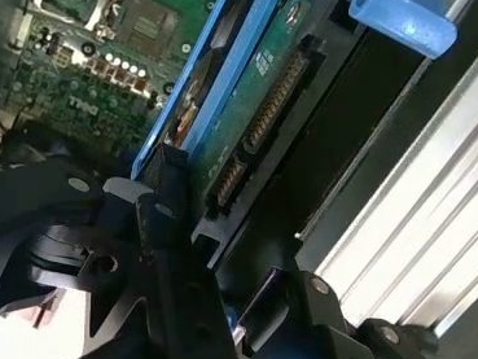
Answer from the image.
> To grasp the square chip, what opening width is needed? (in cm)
4.1
